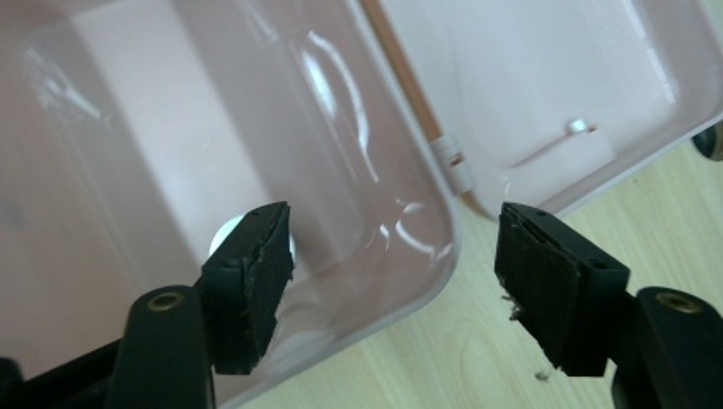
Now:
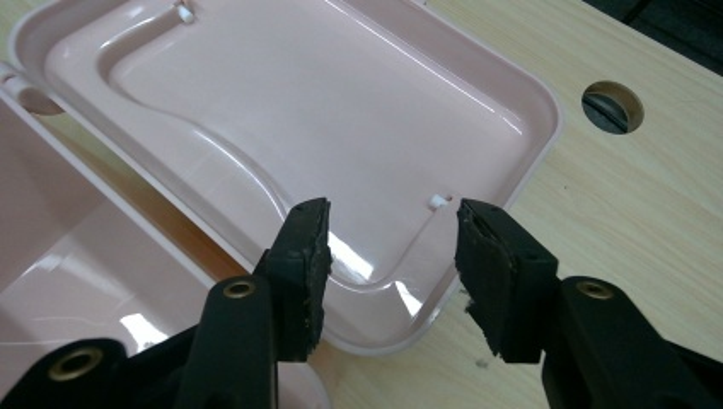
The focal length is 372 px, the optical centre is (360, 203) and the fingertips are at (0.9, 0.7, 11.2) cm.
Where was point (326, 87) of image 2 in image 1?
out of view
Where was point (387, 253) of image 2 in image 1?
[516, 148]
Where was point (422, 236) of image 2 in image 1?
[555, 148]
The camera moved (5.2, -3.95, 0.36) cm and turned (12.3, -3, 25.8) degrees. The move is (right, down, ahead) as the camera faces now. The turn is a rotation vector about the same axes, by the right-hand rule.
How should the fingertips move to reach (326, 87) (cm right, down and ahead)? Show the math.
In image 1: out of view, so can't triangulate
Depth by eye ≈ 19.7 cm
Right of the camera = (x - centre x) × depth / focal length = (326 - 360) × 19.7 / 372 = -1.8 cm
Down from the camera = (y - centre y) × depth / focal length = (87 - 203) × 19.7 / 372 = -6.1 cm
From the fingertips = (right, down, depth) - fingertips = (-1.8, -6.1, 19.7) - (0.9, 0.7, 11.2) = (-2.7, -6.8, 8.5) cm
Between the fingers? no
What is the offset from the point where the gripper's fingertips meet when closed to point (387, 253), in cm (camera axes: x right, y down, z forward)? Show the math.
In image 1: (516, 148)
Lens distortion: small
Corrected for the turn = (516, 148) rotated by (-12.3, 3, -25.8) degrees = (512, 159)
Shift in x = 512 - 387 = 125 px
Pixels from centre = 512 - 360 = 152 px
Depth = (focal length × move right - pixels from centre × move ahead) / shift = (372 × 5.2 - 152 × 0.36) / 125 = (1934.4 - 54.72) / 125 = 1879.68 / 125 = 15.0 cm
Right of the camera = (x - centre x) × depth / focal length = (387 - 360) × 15.0 / 372 = 1.1 cm
Down from the camera = (y - centre y) × depth / focal length = (253 - 203) × 15.0 / 372 = 2.0 cm
From the fingertips = (right, down, depth) - fingertips = (1.1, 2.0, 15.0) - (0.9, 0.7, 11.2) = (0.2, 1.3, 3.8) cm
Between the fingers? no
